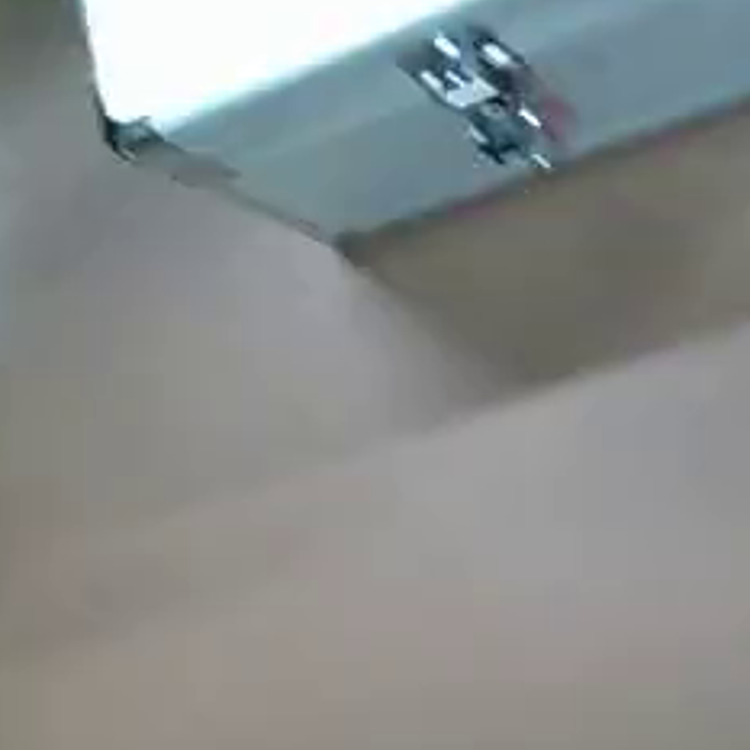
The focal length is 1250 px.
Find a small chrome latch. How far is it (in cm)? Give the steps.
Location: (465, 72)
Edges: (467, 123), (529, 67)
Apparent size = √((529 - 467)² + (123 - 67)²) = 84 px
True size ≈ 2.9 cm
Depth = focal length × true size / apparent size = 1250 × 2.9 / 84 = 43.2 cm
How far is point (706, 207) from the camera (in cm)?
51.1
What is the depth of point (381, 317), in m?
0.56
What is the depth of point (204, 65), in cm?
41.6
